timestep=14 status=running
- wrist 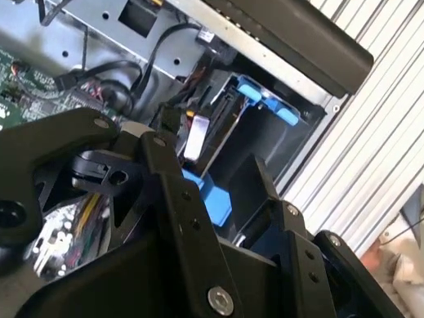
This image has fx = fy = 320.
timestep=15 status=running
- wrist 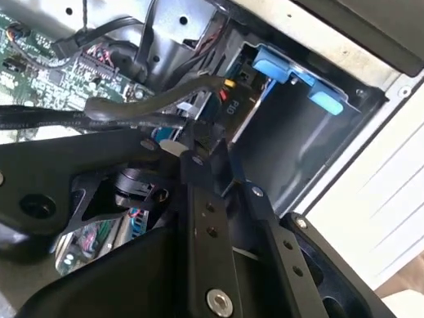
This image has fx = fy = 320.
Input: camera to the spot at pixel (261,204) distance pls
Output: 0.114 m
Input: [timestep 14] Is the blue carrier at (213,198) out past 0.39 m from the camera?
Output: No
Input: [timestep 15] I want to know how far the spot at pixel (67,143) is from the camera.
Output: 0.089 m
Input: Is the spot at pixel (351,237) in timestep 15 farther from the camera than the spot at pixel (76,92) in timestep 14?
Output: Yes
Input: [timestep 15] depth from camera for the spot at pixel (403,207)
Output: 0.384 m
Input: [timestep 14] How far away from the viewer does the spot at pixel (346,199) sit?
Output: 0.449 m
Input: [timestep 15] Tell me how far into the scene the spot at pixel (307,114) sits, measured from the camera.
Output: 0.216 m
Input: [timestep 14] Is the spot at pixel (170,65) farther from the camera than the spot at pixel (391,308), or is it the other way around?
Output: The spot at pixel (170,65)
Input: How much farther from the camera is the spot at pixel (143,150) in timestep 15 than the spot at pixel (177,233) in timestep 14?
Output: 0.031 m
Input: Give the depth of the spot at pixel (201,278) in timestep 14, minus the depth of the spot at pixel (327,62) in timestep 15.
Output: -0.078 m
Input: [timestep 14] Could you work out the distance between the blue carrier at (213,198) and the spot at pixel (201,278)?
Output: 0.167 m
